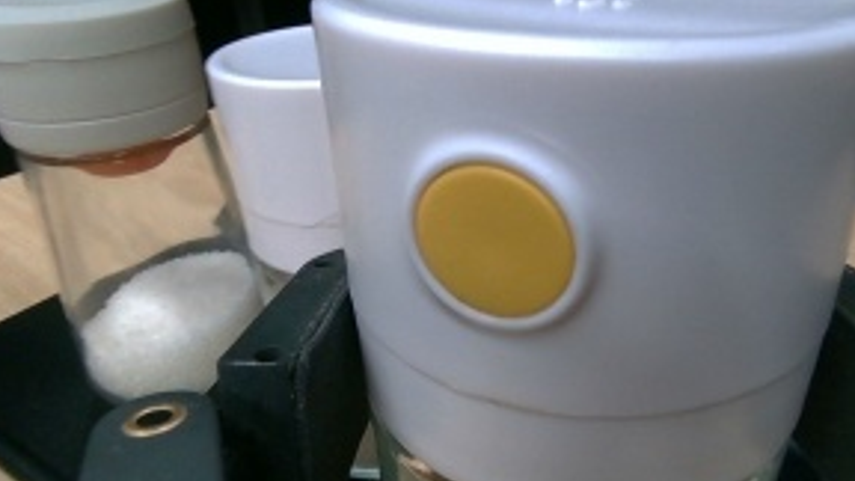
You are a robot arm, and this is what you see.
shallower of the salt shaker located at x=78, y=46 and the round yellow button located at x=491, y=227: the round yellow button
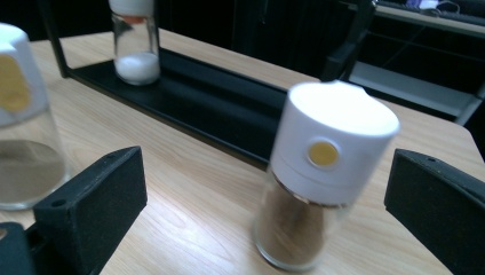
shallower of the pale lid located at x=339, y=127 and the jar located at x=136, y=64: the pale lid
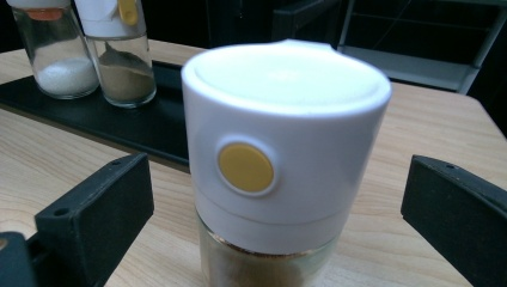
shallower of the jar located at x=47, y=20 and the round yellow button located at x=246, y=170: the round yellow button
